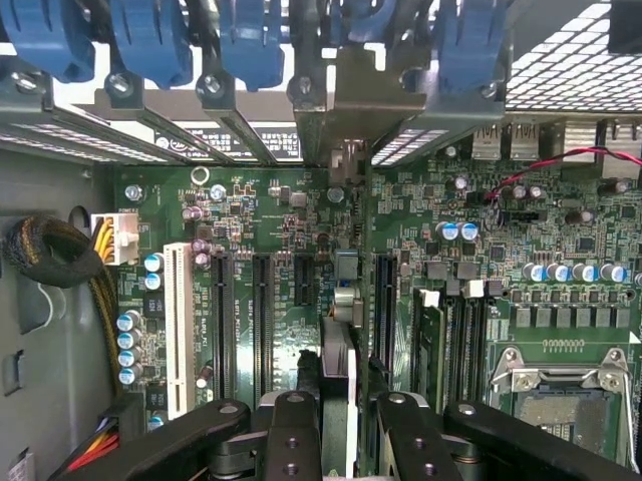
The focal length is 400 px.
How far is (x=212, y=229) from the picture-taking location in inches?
7.78

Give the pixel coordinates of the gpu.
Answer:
(340, 332)

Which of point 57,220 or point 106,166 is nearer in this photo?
point 57,220

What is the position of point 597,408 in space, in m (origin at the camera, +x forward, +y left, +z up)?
(0.207, -0.147, -0.087)

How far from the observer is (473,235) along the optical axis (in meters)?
0.19

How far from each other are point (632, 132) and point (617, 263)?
0.07 m

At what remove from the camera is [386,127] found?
103 mm

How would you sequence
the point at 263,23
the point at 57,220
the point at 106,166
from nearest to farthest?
the point at 263,23 < the point at 57,220 < the point at 106,166

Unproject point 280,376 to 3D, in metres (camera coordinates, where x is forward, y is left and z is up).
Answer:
(0.204, 0.021, -0.068)

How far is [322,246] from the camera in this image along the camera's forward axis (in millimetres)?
199

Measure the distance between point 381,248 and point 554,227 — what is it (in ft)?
0.29

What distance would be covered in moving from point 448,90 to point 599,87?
8.2 centimetres

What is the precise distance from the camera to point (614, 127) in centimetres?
16.6

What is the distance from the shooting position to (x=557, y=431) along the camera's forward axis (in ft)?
0.68

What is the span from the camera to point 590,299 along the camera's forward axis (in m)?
0.20

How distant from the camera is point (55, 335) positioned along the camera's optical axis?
0.537 ft

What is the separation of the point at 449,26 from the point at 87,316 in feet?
0.63

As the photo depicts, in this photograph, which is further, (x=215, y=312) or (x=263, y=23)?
(x=215, y=312)
